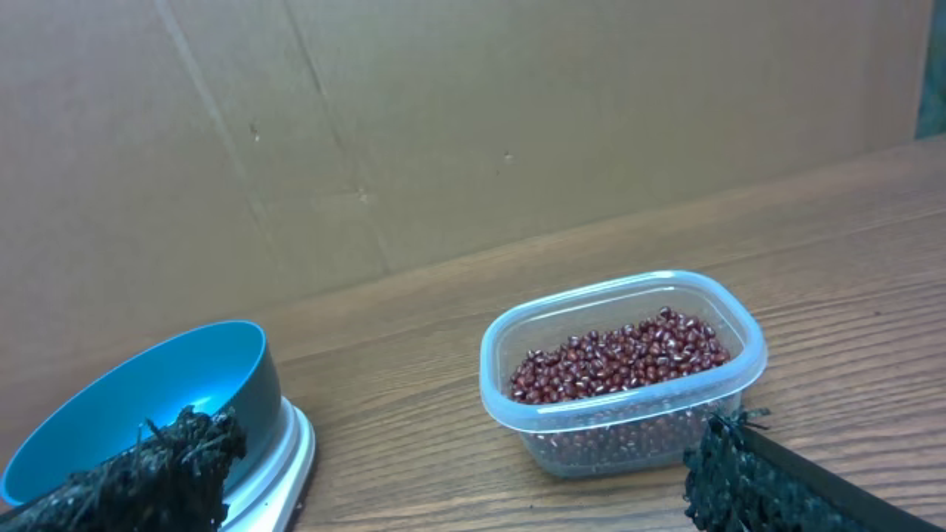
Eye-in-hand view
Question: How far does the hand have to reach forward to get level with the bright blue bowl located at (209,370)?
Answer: About 26.0 cm.

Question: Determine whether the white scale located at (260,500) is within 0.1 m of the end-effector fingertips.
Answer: no

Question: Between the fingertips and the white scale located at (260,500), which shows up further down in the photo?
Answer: The white scale located at (260,500) is further down in the photo.

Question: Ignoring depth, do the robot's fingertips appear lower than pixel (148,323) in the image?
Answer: Yes.

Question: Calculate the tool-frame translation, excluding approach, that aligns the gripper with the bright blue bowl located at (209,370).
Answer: Go 22.4 cm left and 18.1 cm down.

